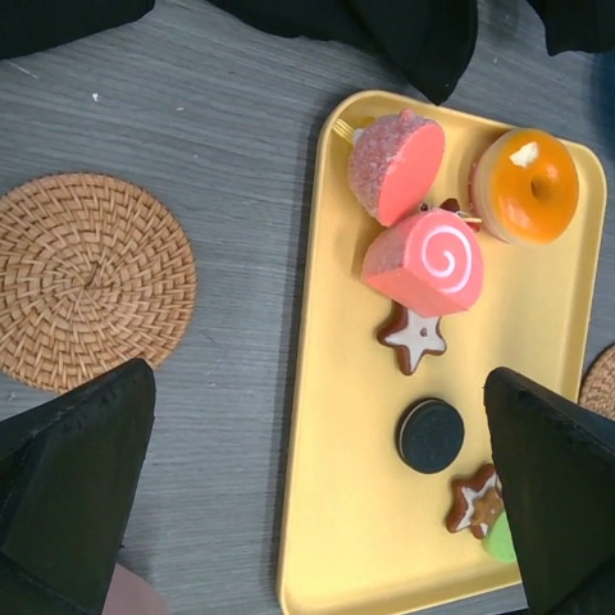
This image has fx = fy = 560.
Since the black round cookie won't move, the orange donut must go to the left in the image to meet it.
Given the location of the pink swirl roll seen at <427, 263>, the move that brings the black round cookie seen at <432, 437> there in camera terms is 0.01 meters left, 0.10 meters up and 0.06 meters back.
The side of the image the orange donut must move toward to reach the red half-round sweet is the left.
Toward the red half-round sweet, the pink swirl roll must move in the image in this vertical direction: up.
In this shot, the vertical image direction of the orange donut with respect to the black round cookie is up.
